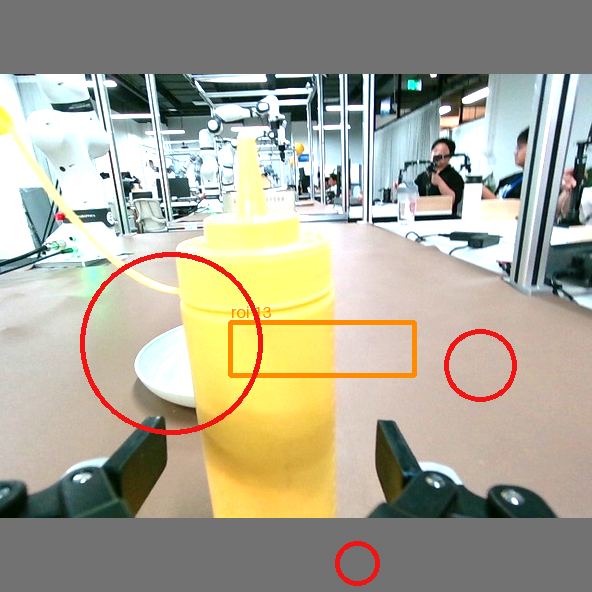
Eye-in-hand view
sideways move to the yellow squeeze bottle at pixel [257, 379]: 4 millimeters left.
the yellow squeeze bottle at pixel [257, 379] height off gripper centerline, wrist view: 35 millimeters up.
